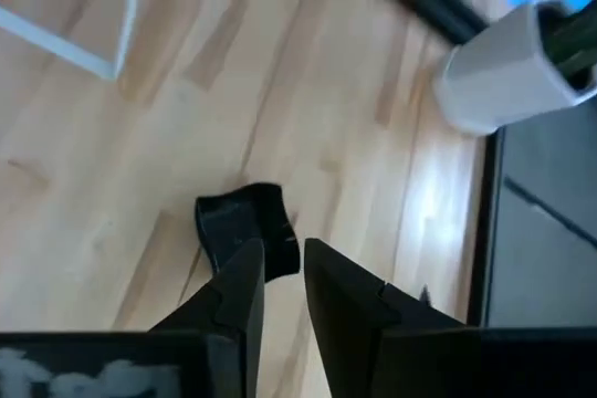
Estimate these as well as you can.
(1) What side-to-side motion aligns the claw with the plate at pixel column 239, row 216, in m?
Solution: 0.026 m to the left
(2) In the approach direction, what's the distance between the fingertips and the plate at pixel column 239, row 216, in m?
Solution: approx. 0.180 m
